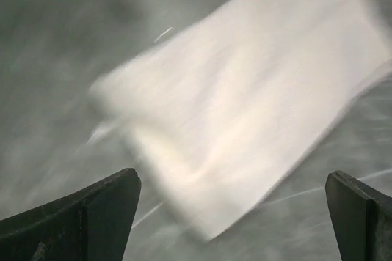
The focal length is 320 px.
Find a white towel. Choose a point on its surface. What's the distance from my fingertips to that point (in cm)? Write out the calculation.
Where the fingertips would meet: pixel (231, 178), depth ~ 14.9 cm
White towel: pixel (243, 118), depth ~ 30.1 cm
Forward = object depth - fingertip depth = 30.1 - 14.9 = 15.2 cm
Right of the fingertips ~ 0.6 cm
Down from the fingertips ~ -3.8 cm
Distance = sqrt(forward**2 + right**2 + down**2) = sqrt(15.2**2 + 0.6**2 + (-3.8)**2) = 15.7 cm
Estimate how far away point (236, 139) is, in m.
0.294
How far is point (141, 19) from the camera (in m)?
0.294
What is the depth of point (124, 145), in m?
0.274
